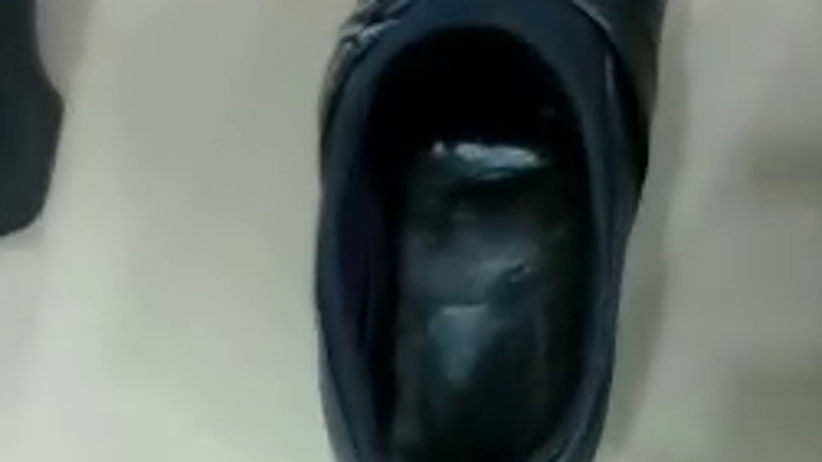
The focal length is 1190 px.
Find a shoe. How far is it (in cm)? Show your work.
Location: (492, 80)
Edges: (337, 52), (652, 95)
Size in the image = √((652 − 337)² + (95 − 52)²) = 318 px
True size ≈ 7.2 cm
Depth = focal length × true size / size in the image = 1190 × 7.2 / 318 = 26.9 cm
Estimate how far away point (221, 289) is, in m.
0.36
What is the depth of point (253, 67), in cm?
35.7
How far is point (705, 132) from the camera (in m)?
0.33
